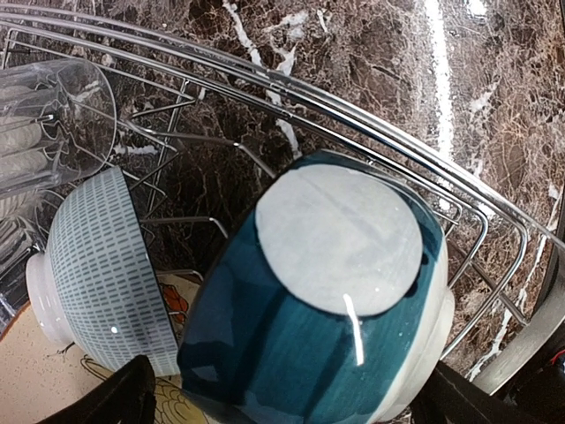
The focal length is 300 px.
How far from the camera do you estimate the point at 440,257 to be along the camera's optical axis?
2.74 inches

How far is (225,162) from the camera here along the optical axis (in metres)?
0.192

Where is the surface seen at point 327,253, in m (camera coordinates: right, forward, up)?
(0.011, 0.065, -0.009)

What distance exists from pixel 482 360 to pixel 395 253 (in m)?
0.261

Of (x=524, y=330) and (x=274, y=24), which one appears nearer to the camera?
(x=524, y=330)

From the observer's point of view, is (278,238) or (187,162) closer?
(278,238)

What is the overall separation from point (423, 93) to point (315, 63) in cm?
6.7

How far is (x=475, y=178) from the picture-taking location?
0.546ft

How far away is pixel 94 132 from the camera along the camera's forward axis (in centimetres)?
20.0

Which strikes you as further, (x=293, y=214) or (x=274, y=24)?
(x=274, y=24)

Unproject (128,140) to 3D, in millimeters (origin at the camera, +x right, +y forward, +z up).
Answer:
(-106, 197, 52)

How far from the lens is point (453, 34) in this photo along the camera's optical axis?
139 millimetres

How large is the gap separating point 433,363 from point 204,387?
6.1cm

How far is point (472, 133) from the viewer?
0.516 feet

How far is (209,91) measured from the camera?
0.177 m

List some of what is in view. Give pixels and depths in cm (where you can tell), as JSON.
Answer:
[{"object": "upturned bowl", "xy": [106, 256], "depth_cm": 9.8}, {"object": "patterned plate", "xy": [44, 371], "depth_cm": 12.7}, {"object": "upturned mug", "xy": [335, 299], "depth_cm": 6.1}, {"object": "ribbed glass", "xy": [44, 115]}]

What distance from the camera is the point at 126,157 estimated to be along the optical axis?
0.664 feet

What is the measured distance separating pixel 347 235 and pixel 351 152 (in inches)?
4.75
